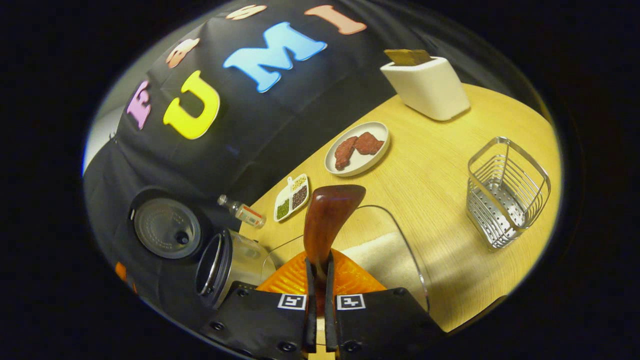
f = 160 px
Now determine: the surface at <222, 182> or the surface at <449, 194>, which is farther from the camera?
The surface at <222, 182>.
Please compute the straight-line distance between the surface at <449, 194> and the surface at <368, 267>. Roughly is fine.
184 mm.
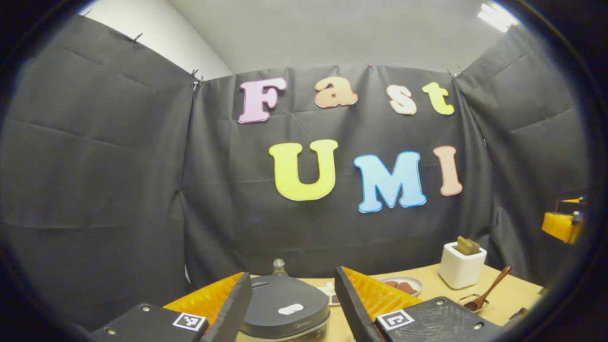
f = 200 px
Now determine: the surface at <246, 31> or the surface at <380, 221>, which is farther from the camera?
The surface at <246, 31>.
Please compute the straight-line distance between the surface at <439, 63> and the surface at <357, 244>. Roughly is fine.
3075 mm.
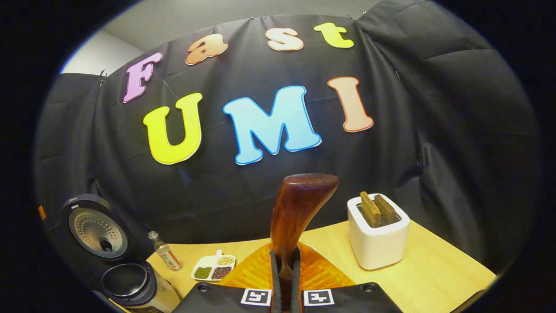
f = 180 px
Now determine: the surface at <336, 282> or the surface at <292, 102>, which is farther from the camera?
The surface at <292, 102>.
Please compute the straight-line distance between the surface at <322, 98> and the surface at <236, 277>. Roughly is fine.
764 mm.
